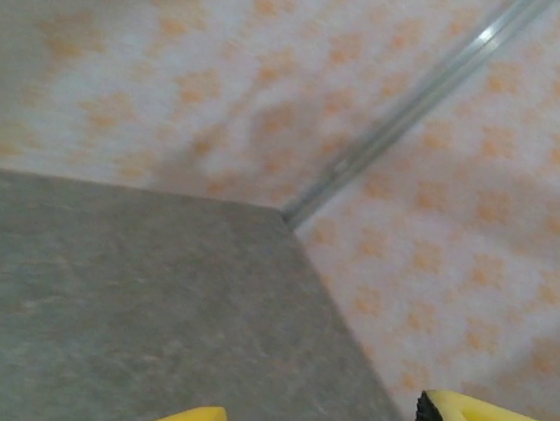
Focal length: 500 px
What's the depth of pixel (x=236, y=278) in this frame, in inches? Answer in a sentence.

The camera's distance to pixel (x=236, y=278) comes out to 25.5 in.

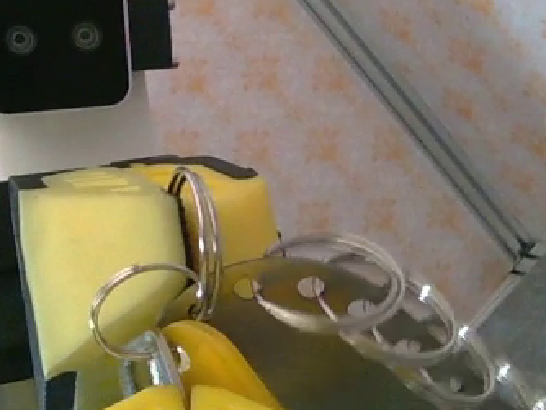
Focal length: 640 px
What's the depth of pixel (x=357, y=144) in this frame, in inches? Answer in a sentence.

The camera's distance to pixel (x=357, y=144) comes out to 33.7 in.

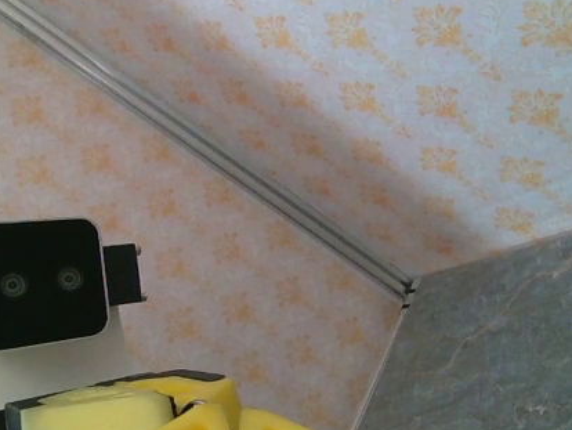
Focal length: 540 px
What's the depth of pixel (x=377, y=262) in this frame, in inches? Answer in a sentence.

The camera's distance to pixel (x=377, y=262) comes out to 36.4 in.

